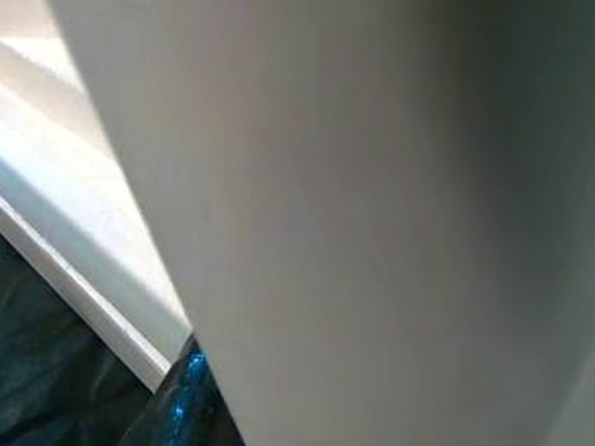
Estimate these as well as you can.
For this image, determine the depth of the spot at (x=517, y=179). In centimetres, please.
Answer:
5.1 centimetres
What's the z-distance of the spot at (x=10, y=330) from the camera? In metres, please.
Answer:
0.209 metres
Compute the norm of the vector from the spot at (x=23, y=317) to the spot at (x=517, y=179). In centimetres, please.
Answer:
19.3 centimetres
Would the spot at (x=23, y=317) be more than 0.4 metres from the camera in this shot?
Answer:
no
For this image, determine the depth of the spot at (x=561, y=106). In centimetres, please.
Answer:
4.8 centimetres
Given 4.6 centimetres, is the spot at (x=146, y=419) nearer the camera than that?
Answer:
no
